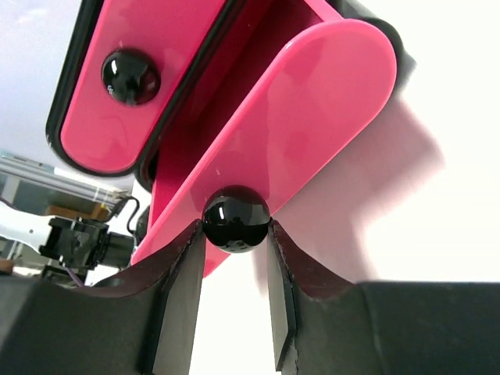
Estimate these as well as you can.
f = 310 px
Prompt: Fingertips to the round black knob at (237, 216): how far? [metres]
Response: It's 0.019 metres.

